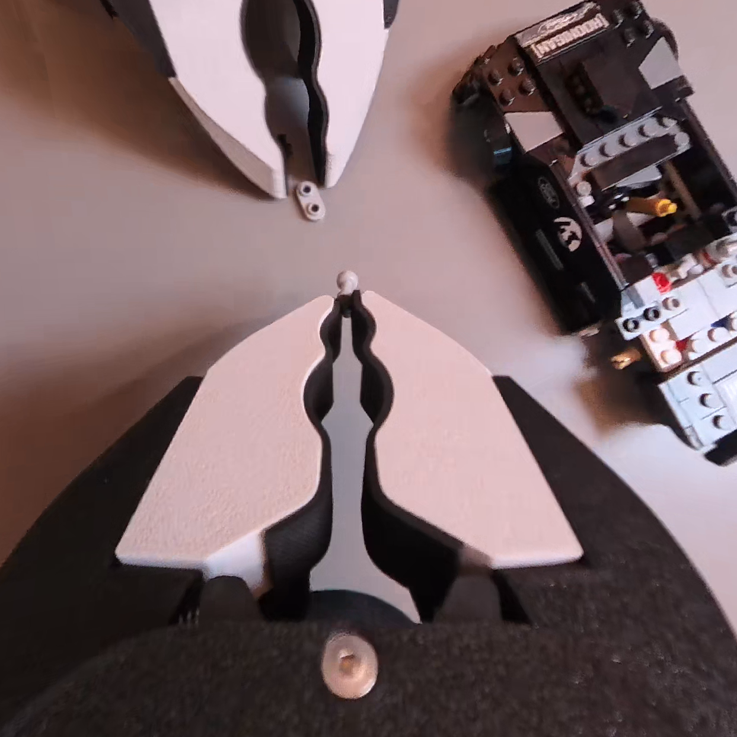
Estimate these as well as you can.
<question>How far is the spot at <131, 705> from where the picture was taken? In centimeters, please.</question>
<answer>4.9 centimetres.</answer>
<question>How far is the plate seen at <311, 206> from where the picture was taken? In centimeters, please.</question>
<answer>17.9 centimetres.</answer>
<question>How far is the spot at <536, 533> from where the picture was taken? In centimeters, please.</question>
<answer>7.0 centimetres.</answer>
<question>How far is the spot at <320, 146> from where the picture was taken? In centimeters, please.</question>
<answer>16.1 centimetres.</answer>
<question>How far is the spot at <550, 296> from where the picture was taken? In centimeters, please.</question>
<answer>18.7 centimetres.</answer>
<question>How far is the spot at <99, 168> from where the picture was taken? In centimeters, please.</question>
<answer>17.6 centimetres.</answer>
<question>Which is farther out, the spot at <356, 577> or the spot at <256, 345>?</question>
<answer>the spot at <356, 577></answer>
<question>Distance between the spot at <356, 577> and the plate seen at <311, 206> please
In centimeters, please.</question>
<answer>The distance is about 13.9 centimetres.</answer>
